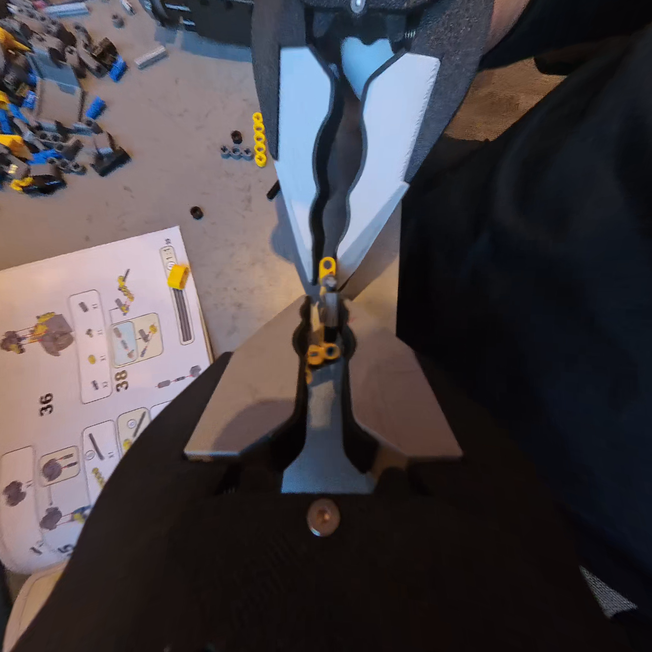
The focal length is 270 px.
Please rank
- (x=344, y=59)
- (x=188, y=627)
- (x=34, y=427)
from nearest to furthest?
(x=188, y=627) < (x=344, y=59) < (x=34, y=427)

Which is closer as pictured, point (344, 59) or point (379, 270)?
point (344, 59)

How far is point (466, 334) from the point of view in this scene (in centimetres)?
16.8

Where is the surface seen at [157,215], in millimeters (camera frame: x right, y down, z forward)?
(-116, -76, 188)

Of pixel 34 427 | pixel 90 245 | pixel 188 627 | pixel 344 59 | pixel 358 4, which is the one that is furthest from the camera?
pixel 90 245

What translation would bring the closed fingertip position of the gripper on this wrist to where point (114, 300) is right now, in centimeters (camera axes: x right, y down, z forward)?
(-13.7, -0.1, 2.5)

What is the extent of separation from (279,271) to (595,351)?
6.64 inches

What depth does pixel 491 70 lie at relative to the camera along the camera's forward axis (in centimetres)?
102.9

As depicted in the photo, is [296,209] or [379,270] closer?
[296,209]

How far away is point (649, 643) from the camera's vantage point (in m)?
0.198

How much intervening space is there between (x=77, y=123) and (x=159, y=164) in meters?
0.057

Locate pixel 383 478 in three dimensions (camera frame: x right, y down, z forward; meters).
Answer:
(0.012, 0.033, 0.059)

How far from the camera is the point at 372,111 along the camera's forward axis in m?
0.112

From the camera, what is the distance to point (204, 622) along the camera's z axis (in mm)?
39

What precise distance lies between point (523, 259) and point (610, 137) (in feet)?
0.185

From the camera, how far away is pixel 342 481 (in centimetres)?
17.3

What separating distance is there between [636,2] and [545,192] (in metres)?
0.168

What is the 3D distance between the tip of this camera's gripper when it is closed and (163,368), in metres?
0.109

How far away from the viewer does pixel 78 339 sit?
17.2cm

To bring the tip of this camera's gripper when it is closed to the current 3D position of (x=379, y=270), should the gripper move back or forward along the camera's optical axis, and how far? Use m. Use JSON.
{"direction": "forward", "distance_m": 0.039}

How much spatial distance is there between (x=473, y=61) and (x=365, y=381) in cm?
11.9

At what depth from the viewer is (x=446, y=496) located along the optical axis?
0.056 meters

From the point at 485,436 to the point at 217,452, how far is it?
65mm

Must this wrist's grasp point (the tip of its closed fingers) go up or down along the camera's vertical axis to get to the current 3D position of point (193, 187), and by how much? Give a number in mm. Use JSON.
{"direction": "up", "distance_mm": 82}

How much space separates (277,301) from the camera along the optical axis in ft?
0.608

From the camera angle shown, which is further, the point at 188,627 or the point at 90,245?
the point at 90,245

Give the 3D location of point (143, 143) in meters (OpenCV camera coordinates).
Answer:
(-0.129, -0.129, 0.193)
